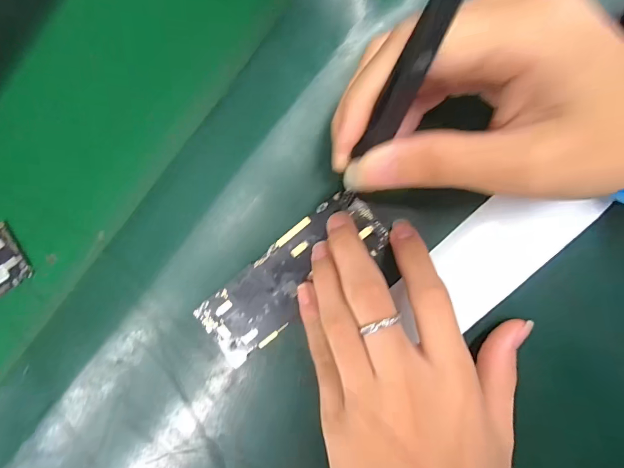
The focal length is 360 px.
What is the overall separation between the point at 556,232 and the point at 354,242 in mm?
114

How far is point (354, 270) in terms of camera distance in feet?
0.597

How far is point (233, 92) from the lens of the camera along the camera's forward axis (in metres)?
0.216

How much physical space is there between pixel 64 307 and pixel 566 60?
0.289m

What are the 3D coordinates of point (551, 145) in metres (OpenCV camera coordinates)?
(0.087, -0.032, 0.141)

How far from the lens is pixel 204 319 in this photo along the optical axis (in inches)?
8.67

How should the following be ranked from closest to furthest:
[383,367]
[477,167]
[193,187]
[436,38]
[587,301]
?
[436,38], [477,167], [383,367], [193,187], [587,301]

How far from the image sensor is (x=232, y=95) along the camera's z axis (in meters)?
0.217

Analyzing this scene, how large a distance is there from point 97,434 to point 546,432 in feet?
1.067

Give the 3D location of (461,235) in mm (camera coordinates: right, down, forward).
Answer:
(85, 1, 218)

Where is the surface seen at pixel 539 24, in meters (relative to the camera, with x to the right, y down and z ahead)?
(0.071, -0.066, 0.121)

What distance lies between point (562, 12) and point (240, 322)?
0.201m

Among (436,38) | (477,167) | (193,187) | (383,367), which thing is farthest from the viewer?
(193,187)

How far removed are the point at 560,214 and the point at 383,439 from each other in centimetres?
15.4

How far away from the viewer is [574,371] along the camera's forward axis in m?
0.274

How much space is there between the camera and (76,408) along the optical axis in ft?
0.752

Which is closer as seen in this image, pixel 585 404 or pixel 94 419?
pixel 94 419

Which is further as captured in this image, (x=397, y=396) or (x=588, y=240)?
(x=588, y=240)

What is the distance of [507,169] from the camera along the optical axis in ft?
0.471

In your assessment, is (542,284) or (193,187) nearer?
(193,187)

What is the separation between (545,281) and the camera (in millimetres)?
257

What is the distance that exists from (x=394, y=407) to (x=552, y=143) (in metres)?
0.125

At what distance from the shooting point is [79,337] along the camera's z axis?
232 mm
